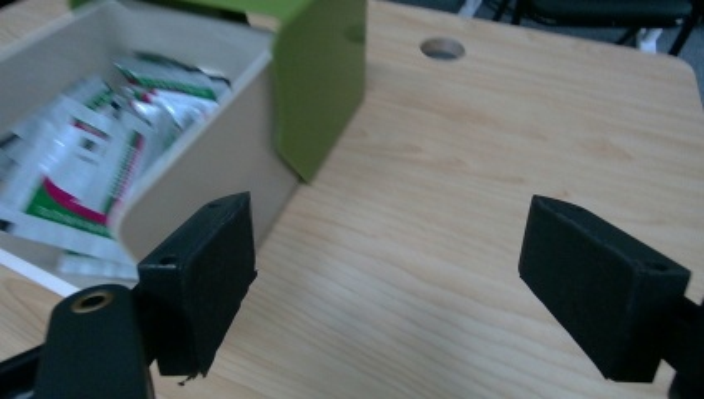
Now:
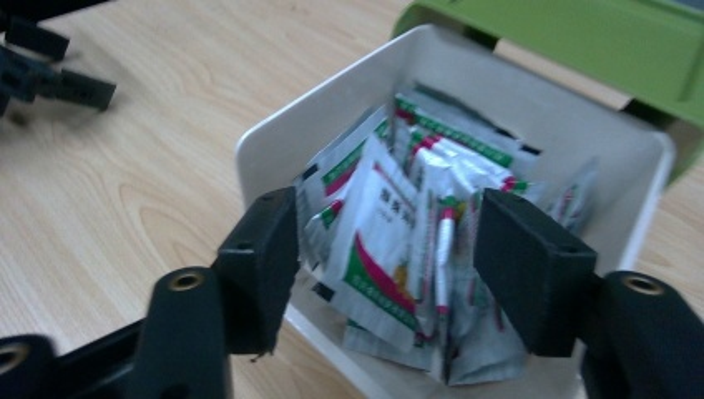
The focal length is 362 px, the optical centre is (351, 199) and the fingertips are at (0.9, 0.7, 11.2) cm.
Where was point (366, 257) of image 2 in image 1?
[59, 193]
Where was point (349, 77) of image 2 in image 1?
[38, 53]
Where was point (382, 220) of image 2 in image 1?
[84, 163]
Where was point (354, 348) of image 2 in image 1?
[76, 272]
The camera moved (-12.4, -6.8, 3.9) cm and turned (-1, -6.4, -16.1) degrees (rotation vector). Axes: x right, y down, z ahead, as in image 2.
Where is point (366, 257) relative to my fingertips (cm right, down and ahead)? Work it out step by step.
Match in image 1: (59, 193)
Lens distortion: small
Without the rotation = (59, 193) rotated by (1, 6.4, 16.1) degrees = (132, 118)
Parallax in x = 132 - 366 = -234 px
Pixels from centre = 132 - 351 = -219 px
Depth = (focal length * move right - pixels from centre * move ahead) / parallax = (362 * (-12.4) - (-219) * 3.9) / (-234) = (-4488.8 - (-854.1)) / (-234) = -3634.7 / (-234) = 15.5 cm
Right of the camera = (x - centre x) * depth / focal length = (366 - 351) * 15.5 / 362 = 0.6 cm
Down from the camera = (y - centre y) * depth / focal length = (257 - 199) * 15.5 / 362 = 2.5 cm
From the fingertips = (right, down, depth) - fingertips = (0.6, 2.5, 15.5) - (0.9, 0.7, 11.2) = (-0.3, 1.8, 4.3) cm
Between the fingers? no
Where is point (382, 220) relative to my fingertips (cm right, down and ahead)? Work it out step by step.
Match in image 1: (84, 163)
Lens distortion: small
Without the rotation = (84, 163) rotated by (1, 6.4, 16.1) degrees = (160, 97)
Parallax in x = 160 - 382 = -222 px
Pixels from centre = 160 - 351 = -191 px
Depth = (focal length * move right - pixels from centre * move ahead) / parallax = (362 * (-12.4) - (-191) * 3.9) / (-222) = (-4488.8 - (-744.9)) / (-222) = -3743.9 / (-222) = 16.9 cm
Right of the camera = (x - centre x) * depth / focal length = (382 - 351) * 16.9 / 362 = 1.4 cm
Down from the camera = (y - centre y) * depth / focal length = (220 - 199) * 16.9 / 362 = 1.0 cm
From the fingertips = (right, down, depth) - fingertips = (1.4, 1.0, 16.9) - (0.9, 0.7, 11.2) = (0.5, 0.3, 5.7) cm
Between the fingers? no
